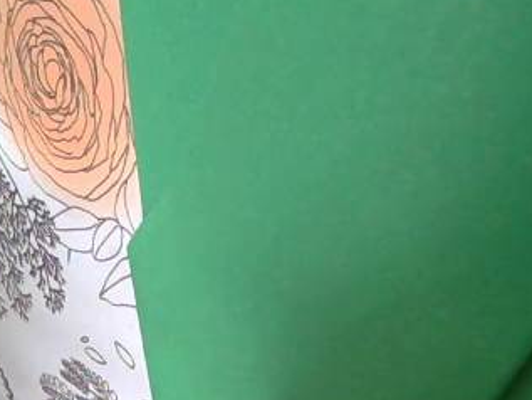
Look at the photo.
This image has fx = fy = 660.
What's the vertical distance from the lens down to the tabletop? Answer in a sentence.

The camera is at 2.1 inches.

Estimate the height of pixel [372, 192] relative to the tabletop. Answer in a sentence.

It's 0.0 inches up.

